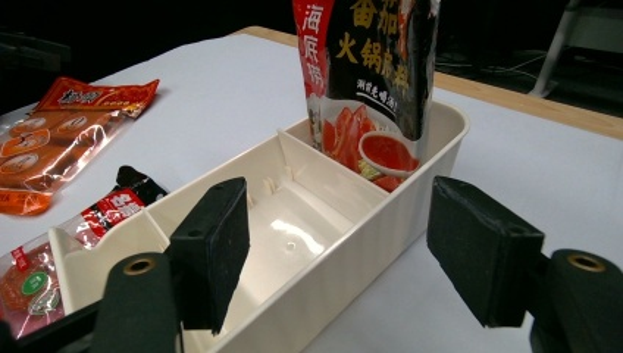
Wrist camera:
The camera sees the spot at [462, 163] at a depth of 30.0 cm.
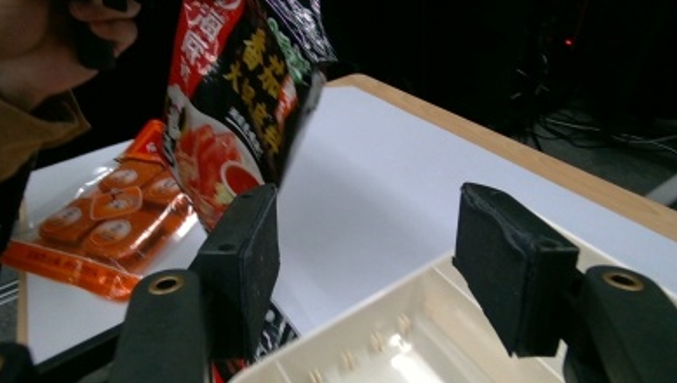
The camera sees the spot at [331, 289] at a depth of 32.9 cm.
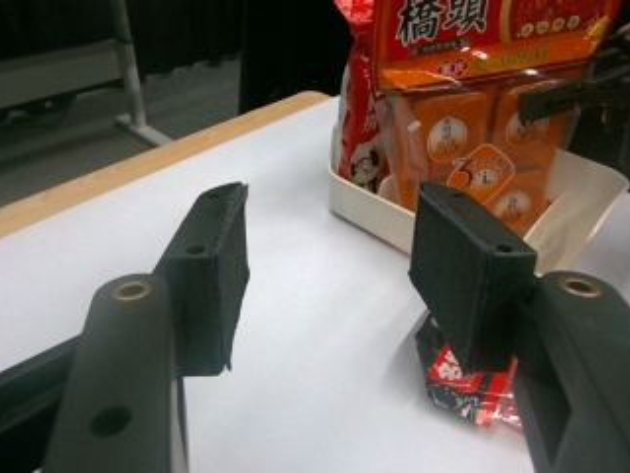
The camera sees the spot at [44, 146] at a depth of 173.6 cm.
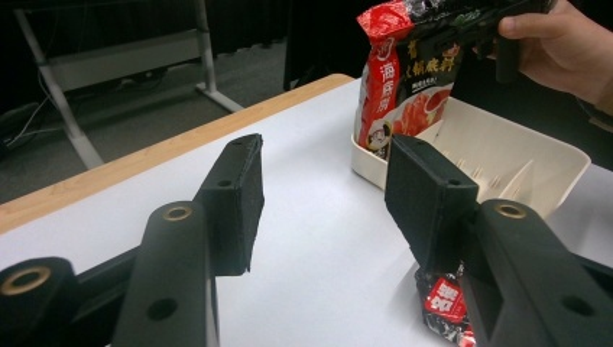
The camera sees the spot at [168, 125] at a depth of 168.5 cm.
